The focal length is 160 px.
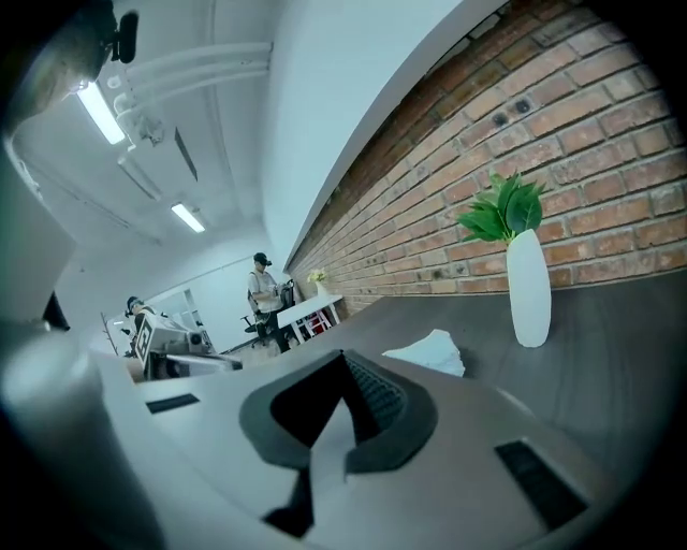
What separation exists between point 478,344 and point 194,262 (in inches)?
200.55

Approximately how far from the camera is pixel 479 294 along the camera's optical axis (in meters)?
0.442

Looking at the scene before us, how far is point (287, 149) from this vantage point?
3.346ft

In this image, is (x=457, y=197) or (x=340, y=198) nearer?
(x=457, y=197)

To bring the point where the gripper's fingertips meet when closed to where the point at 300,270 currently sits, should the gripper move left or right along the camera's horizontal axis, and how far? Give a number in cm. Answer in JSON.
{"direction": "left", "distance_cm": 75.0}

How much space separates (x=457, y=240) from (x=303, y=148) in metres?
0.938

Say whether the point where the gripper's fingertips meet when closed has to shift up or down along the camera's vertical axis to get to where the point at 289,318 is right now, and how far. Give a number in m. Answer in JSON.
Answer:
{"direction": "down", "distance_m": 0.360}

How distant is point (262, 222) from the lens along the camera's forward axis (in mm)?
3933

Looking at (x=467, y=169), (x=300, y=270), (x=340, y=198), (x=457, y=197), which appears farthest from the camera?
(x=300, y=270)

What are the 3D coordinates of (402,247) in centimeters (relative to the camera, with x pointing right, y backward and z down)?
(25.3, -68.1, -10.2)

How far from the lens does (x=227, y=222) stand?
3619mm

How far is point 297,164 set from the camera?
95.1 centimetres

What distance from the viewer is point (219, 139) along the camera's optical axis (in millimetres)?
1500

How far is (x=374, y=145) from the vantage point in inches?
22.65

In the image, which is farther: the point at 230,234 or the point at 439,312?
the point at 230,234

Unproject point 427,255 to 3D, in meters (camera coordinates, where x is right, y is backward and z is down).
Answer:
(0.321, -0.580, -0.060)

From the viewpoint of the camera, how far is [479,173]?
1.067ft

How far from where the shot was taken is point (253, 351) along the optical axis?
9.953 ft

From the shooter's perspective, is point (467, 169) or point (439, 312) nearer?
point (467, 169)

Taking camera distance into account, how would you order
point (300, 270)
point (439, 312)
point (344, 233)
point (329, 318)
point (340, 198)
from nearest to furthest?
point (439, 312) → point (340, 198) → point (344, 233) → point (329, 318) → point (300, 270)

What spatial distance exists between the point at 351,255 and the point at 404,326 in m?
0.662

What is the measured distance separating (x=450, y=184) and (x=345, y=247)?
79.5 cm

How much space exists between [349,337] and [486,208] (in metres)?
0.560

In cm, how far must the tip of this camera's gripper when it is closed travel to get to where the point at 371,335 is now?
47.1

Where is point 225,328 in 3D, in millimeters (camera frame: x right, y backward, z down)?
(-2957, -3432, 1439)

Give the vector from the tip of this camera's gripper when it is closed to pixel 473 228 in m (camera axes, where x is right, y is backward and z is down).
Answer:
(0.235, -0.129, -0.128)

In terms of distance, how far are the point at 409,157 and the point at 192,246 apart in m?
4.989
